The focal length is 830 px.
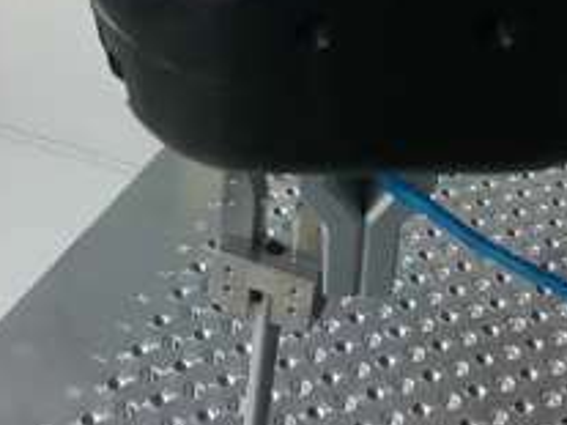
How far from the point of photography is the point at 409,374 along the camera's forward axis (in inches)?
14.29

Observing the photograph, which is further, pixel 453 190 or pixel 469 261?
pixel 453 190

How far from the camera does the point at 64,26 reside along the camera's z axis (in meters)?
1.460

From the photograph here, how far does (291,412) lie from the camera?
0.341m

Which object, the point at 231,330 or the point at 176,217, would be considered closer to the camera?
the point at 231,330

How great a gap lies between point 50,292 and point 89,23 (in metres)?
1.140

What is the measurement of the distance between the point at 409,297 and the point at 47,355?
0.168 meters

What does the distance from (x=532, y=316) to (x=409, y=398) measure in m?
0.089

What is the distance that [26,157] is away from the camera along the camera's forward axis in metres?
1.620

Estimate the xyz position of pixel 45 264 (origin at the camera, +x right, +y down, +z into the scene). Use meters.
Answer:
(-0.398, 0.087, 1.394)

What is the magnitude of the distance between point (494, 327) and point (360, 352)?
69 millimetres

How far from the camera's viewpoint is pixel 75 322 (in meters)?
0.367

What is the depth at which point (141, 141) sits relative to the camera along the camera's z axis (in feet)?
5.096

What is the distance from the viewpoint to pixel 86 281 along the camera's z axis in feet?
1.272

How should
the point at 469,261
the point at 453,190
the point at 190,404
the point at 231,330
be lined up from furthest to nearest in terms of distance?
the point at 453,190, the point at 469,261, the point at 231,330, the point at 190,404

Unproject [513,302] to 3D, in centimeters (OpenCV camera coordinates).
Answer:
(11.2, 4.4, 40.5)

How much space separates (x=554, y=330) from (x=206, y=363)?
0.165 metres

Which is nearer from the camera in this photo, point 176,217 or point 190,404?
point 190,404

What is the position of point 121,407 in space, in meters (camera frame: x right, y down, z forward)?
(-0.065, 0.078, 0.335)

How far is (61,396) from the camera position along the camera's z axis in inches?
13.15

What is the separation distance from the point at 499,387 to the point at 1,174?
1366 millimetres

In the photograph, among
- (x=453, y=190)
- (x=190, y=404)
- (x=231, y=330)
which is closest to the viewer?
(x=190, y=404)

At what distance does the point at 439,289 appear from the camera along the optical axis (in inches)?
16.02
